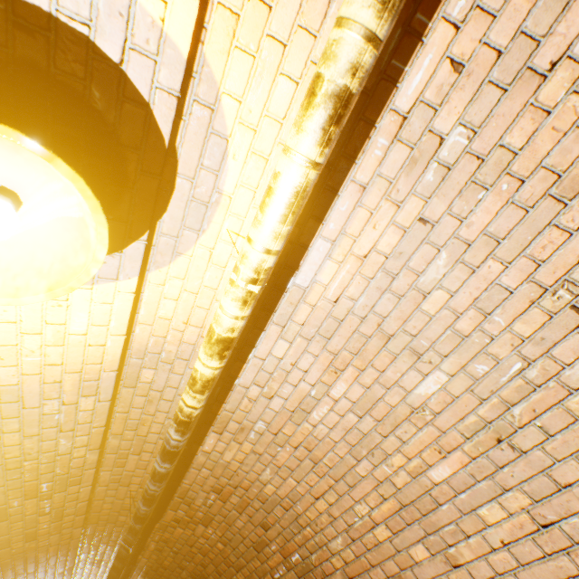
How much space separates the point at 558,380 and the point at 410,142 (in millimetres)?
1271

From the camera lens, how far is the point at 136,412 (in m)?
2.23

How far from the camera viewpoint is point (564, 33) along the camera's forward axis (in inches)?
40.0

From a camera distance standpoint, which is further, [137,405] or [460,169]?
[137,405]

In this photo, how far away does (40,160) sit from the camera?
0.70 metres

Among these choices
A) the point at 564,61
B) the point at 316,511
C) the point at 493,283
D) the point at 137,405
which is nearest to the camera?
the point at 564,61

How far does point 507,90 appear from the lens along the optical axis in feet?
3.65

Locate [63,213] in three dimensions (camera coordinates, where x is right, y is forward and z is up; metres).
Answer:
(-0.63, 0.81, 0.21)

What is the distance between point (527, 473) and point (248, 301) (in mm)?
1637

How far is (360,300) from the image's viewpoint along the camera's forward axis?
63.7 inches

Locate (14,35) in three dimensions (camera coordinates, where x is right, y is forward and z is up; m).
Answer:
(-0.78, 0.82, 0.72)

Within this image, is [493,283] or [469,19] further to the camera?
[493,283]

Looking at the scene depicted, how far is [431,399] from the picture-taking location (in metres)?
1.66

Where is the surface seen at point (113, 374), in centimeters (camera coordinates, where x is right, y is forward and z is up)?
(-109, 179, -53)

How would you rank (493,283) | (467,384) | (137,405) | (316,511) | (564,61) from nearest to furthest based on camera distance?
1. (564,61)
2. (493,283)
3. (467,384)
4. (137,405)
5. (316,511)

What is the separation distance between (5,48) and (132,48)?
33cm

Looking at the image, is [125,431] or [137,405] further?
[125,431]

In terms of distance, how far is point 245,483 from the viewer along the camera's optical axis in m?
2.62

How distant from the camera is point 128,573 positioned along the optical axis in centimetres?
422

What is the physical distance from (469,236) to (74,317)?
195cm

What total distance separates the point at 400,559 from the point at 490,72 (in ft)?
9.14

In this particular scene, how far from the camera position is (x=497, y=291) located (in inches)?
53.8

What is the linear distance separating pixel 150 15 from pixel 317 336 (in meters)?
1.57
